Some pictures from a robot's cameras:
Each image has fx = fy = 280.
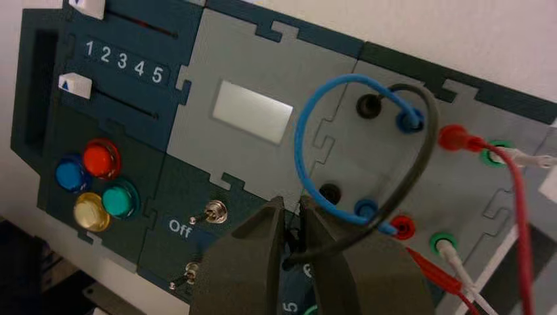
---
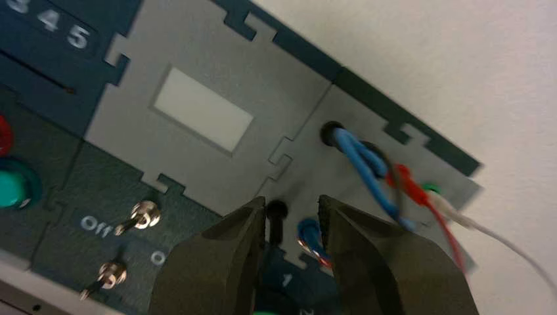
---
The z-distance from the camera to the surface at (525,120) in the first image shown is 13.6 centimetres.
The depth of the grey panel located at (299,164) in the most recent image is 15.8 centimetres.
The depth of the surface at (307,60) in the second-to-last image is 16.0 centimetres.
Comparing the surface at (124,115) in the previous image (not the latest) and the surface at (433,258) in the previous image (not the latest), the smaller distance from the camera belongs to the surface at (433,258) in the previous image (not the latest).
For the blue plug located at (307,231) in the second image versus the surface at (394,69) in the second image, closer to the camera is the blue plug located at (307,231) in the second image.
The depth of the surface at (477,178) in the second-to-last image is 14.7 centimetres.
